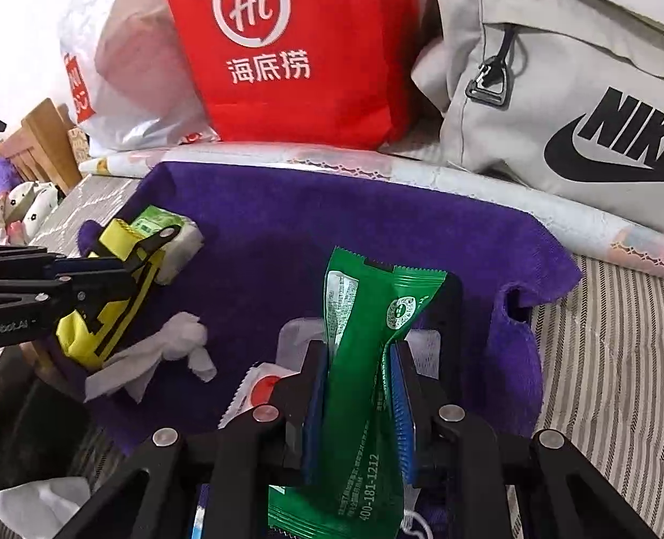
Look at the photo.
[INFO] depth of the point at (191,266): 24.3 cm
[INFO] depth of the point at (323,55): 23.1 cm
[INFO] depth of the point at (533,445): 5.8 cm
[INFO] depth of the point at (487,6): 15.6 cm
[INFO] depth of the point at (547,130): 17.0 cm
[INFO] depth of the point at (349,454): 9.0 cm
